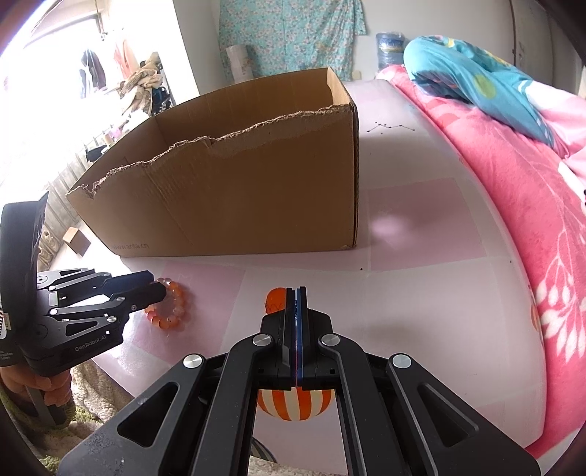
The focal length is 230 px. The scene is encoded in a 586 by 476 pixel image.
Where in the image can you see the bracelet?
(172, 319)

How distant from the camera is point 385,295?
0.145 metres

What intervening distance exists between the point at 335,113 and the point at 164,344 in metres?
0.199

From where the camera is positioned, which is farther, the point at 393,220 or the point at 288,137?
the point at 393,220

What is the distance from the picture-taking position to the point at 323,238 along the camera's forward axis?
16.7 cm

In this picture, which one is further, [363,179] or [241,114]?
[241,114]

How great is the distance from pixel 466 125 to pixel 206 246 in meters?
0.401

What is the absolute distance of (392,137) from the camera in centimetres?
26.7

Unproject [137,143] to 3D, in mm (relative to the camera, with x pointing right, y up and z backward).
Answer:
(-246, 148, -254)

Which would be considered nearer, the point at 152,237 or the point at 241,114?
the point at 152,237

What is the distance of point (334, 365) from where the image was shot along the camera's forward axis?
0.070m

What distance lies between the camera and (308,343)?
0.259 feet

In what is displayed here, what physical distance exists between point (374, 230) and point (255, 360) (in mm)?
147

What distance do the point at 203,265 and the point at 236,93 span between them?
0.797 ft

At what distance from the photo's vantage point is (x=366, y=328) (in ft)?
0.438

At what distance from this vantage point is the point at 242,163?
12.0 cm

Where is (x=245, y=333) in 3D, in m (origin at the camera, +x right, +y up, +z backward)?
(-0.038, -0.065, -0.146)

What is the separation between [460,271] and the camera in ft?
0.447
